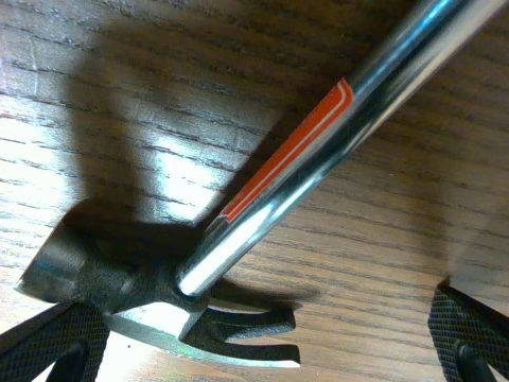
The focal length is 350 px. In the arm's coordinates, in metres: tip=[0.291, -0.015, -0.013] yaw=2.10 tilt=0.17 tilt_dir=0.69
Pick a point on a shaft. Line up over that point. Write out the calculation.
Shaft: pixel (443, 21)
Going straight down, the gripper lands at: (266, 315)
Offset right in the image ≈ 0.025 m
Offset up in the image ≈ 0.075 m
Image right, in the arm's axes = (cos(yaw), sin(yaw)) = (cos(2.10), sin(2.10)) = (-0.505, 0.863)
Image up, in the arm's axes = (-sin(yaw), cos(yaw)) = (-0.863, -0.505)
Move = offset right · image right + offset up · image up = 0.025 · (-0.505, 0.863) + 0.075 · (-0.863, -0.505) = (-0.077, -0.016) m
Target = tip + move = (0.291, -0.015) + (-0.077, -0.016) = (0.214, -0.031) m
Length of the move = √((-0.077)² + (-0.016)²) = 0.079 m
Lined up to begin with (within 0.02 m)? 0.079 ≥ 0.02, so no
